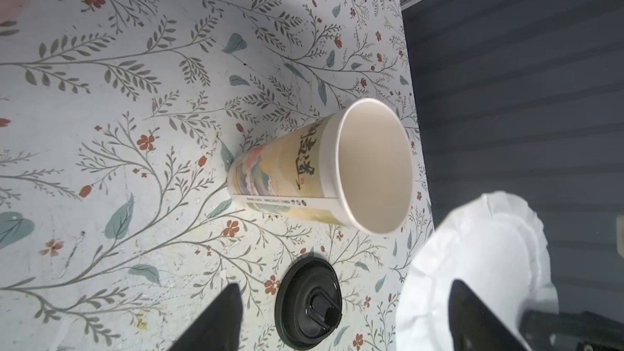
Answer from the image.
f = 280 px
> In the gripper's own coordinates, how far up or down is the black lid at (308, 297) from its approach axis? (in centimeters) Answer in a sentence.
Viewed through the wrist-mounted camera, the black lid at (308, 297) is displaced vertically from the gripper's boresight by 20.0 cm down.
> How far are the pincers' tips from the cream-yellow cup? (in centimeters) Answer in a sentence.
The Euclidean distance from the gripper fingertips to the cream-yellow cup is 7.4 cm.
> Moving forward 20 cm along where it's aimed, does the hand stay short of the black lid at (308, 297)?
Nope.
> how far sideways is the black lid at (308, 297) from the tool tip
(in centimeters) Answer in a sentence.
To line the gripper up with the black lid at (308, 297), it needs to move 3.7 cm to the left.
